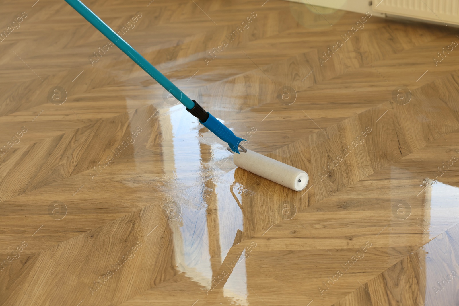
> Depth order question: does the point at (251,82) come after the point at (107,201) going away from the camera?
Yes.
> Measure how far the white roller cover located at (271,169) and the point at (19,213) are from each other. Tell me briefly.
roughly 0.73 m
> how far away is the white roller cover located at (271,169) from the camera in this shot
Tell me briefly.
Depth: 1.80 m.
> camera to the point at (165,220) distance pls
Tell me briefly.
Maybe 1.77 m.
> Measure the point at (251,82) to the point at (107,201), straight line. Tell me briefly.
Around 0.78 m, point to point.
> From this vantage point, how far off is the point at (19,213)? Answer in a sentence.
I'd say 1.87 m.
